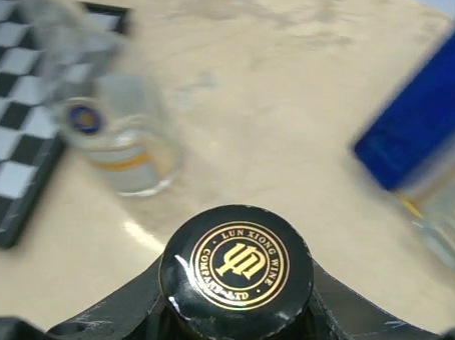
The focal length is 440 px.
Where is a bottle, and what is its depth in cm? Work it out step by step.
Location: (102, 97)
Edges: (42, 84), (131, 44)
Apparent span = sqrt((131 - 42)**2 + (84 - 44)**2) = 98 px
Actual span ~ 7.1 cm
Distance = focal length * actual span / apparent span = 440 * 7.1 / 98 = 31.9 cm
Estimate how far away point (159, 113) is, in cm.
36.1
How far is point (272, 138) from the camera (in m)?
0.455
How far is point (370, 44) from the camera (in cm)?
49.8
